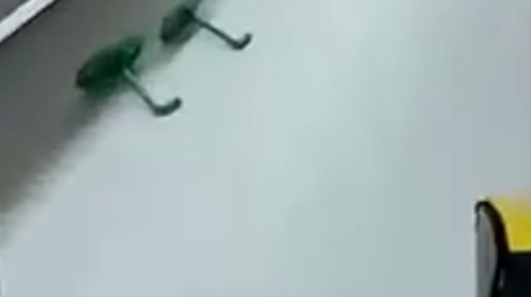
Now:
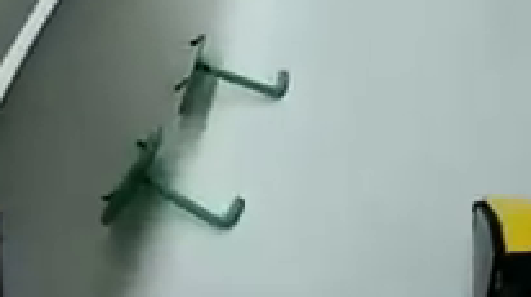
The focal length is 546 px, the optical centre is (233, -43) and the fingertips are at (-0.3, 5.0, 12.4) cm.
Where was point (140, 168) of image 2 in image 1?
[119, 61]
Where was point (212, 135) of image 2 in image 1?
[181, 60]
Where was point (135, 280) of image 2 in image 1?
[86, 127]
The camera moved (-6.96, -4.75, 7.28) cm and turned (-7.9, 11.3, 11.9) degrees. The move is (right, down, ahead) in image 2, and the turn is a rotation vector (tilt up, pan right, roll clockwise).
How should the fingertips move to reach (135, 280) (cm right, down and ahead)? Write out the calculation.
Match in image 1: (86, 127)
Lens distortion: too large to triangulate
Depth ≈ 16.8 cm
Right of the camera ≈ -3.5 cm
Down from the camera ≈ 11.5 cm
Offset = (right, down, depth) - fingertips = (-3.5, 11.5, 16.8) - (-0.3, 5.0, 12.4) = (-3.2, 6.5, 4.4) cm
Between the fingers? no
